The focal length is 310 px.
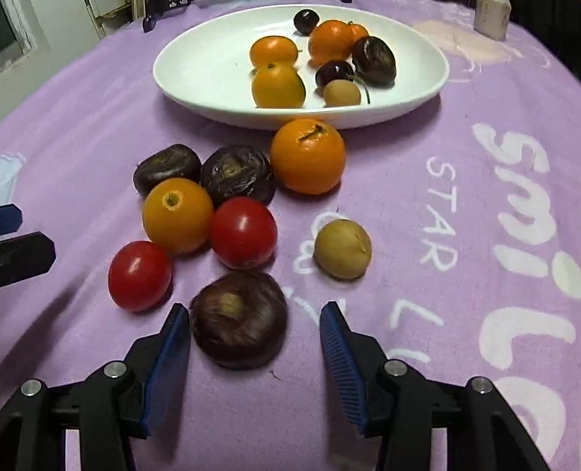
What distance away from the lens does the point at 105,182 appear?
0.181 meters

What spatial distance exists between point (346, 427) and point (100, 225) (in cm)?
16.9

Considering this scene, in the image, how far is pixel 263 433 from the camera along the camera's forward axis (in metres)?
0.099

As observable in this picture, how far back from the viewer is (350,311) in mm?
128

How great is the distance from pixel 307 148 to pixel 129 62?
0.338 metres

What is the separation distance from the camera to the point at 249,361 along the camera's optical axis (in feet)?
0.348

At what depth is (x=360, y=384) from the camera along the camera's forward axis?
0.249 feet

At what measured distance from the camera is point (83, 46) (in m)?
0.971

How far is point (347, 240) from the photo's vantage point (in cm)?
12.5

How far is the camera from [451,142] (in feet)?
0.629

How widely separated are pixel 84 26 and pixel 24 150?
4.258 ft

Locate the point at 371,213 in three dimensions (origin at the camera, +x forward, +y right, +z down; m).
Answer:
(0.158, 0.043, -0.012)

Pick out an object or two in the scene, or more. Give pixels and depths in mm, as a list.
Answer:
- red tomato (244, 232): 125 mm

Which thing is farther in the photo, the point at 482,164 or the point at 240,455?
the point at 482,164

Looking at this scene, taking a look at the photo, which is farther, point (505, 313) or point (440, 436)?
point (505, 313)

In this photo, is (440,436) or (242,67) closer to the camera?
(440,436)

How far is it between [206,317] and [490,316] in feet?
0.421

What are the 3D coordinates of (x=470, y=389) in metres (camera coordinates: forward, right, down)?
(0.068, 0.052, 0.043)
